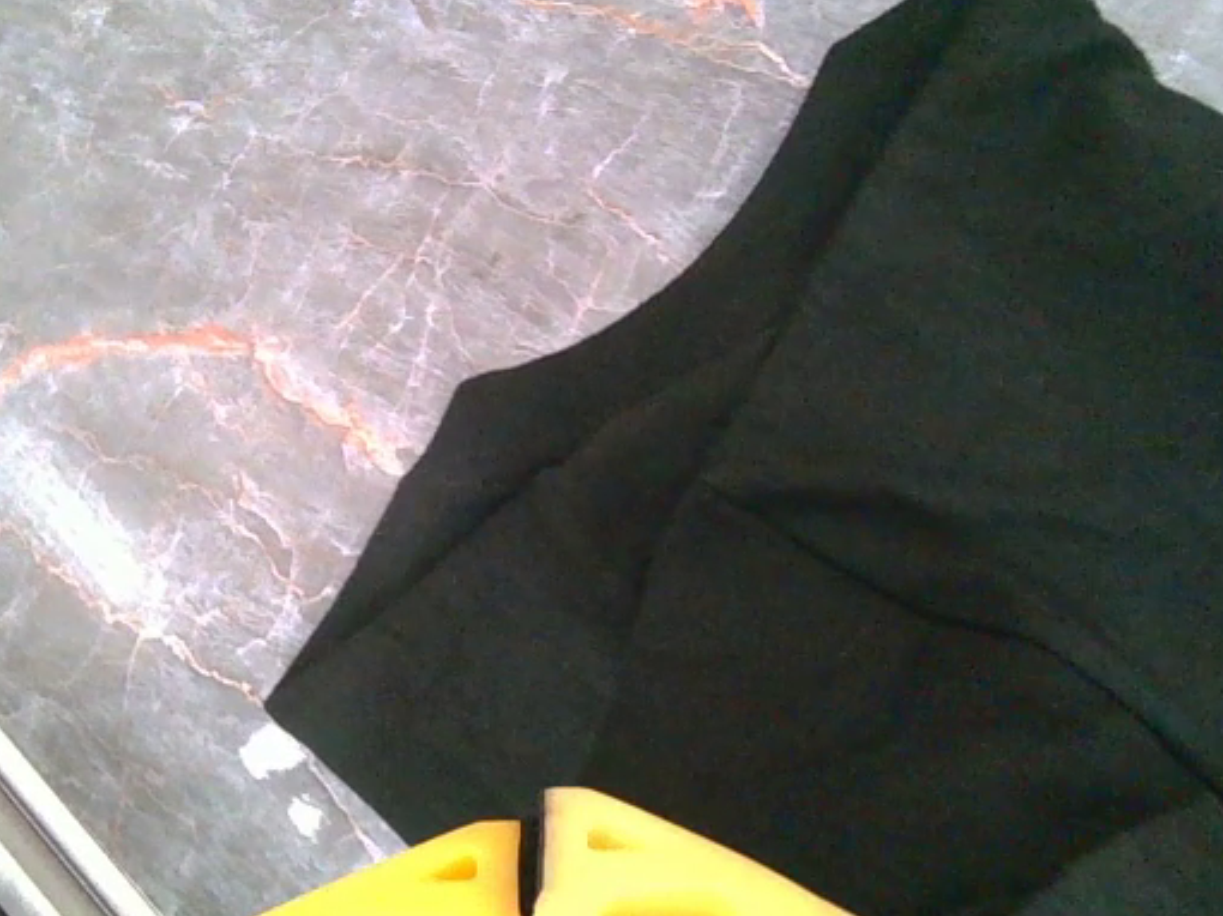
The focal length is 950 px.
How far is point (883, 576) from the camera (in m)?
0.221
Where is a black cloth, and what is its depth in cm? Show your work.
Position in the image: (878, 564)
Edges: (653, 298), (1134, 827)
Apparent span = √((1134 - 653)² + (827 - 298)²) = 715 px
True span ≈ 16.3 cm
Depth = focal length × true span / apparent span = 950 × 16.3 / 715 = 21.7 cm
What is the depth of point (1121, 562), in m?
0.216
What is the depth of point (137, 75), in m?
0.264
